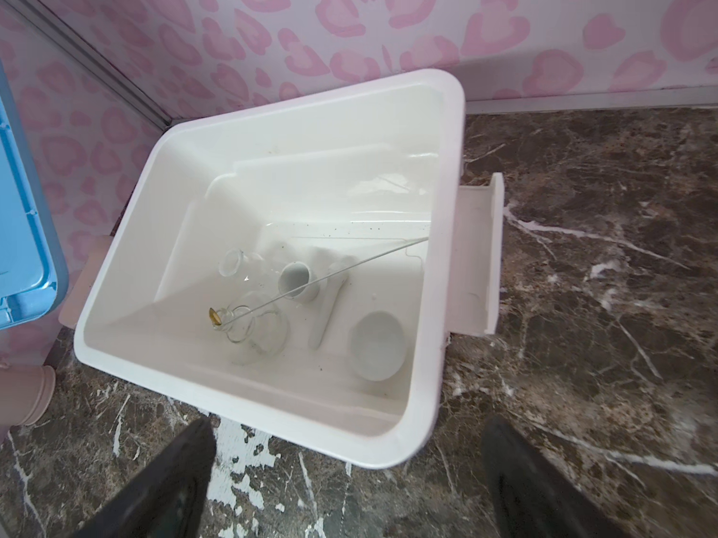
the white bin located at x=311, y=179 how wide My estimate is 23.7 cm.
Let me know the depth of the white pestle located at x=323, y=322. The white pestle located at x=323, y=322 sits about 37.6 cm away.
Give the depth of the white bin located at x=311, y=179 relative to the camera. The camera is 35.8 cm from the white bin located at x=311, y=179.
